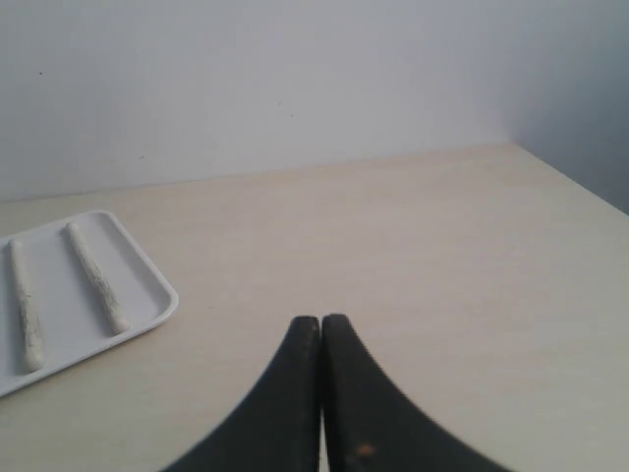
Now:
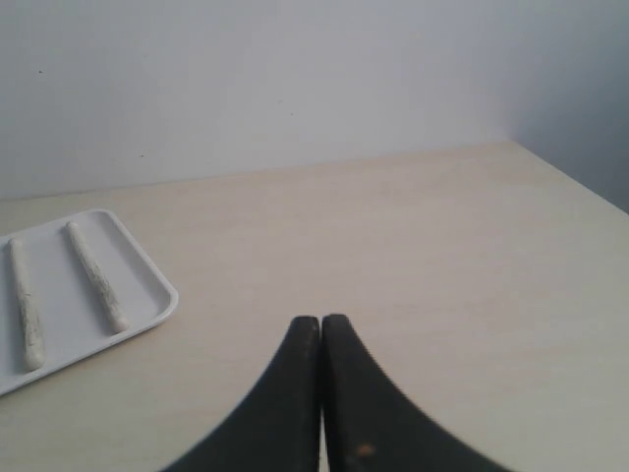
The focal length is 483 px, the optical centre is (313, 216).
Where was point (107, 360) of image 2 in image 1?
[107, 361]
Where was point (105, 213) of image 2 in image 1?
[105, 214]
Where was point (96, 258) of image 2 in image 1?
[97, 259]
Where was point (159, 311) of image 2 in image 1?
[159, 312]
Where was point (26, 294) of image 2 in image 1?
[26, 295]
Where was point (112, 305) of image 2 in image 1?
[112, 306]
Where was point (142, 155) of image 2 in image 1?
[142, 157]
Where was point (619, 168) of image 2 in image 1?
[619, 170]
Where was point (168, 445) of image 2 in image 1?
[168, 446]
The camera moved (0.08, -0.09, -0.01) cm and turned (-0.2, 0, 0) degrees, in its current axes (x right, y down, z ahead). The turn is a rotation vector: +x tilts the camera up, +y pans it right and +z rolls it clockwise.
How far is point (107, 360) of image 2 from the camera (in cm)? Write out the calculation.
In image 1: (107, 361)
Lens distortion: small
With the camera's turn undone = (107, 361) rotated by (0.2, 0, 0) degrees = (107, 359)
Disparity in y = 359 − 360 = -1 px, too small to triangulate
Depth by eye ≈ 39.0 cm
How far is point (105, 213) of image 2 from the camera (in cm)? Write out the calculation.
In image 1: (105, 214)
Lens distortion: small
With the camera's turn undone = (105, 214) rotated by (0.2, 0, 0) degrees = (105, 212)
Disparity in y = 212 − 213 = -1 px, too small to triangulate
Depth by eye ≈ 60.2 cm
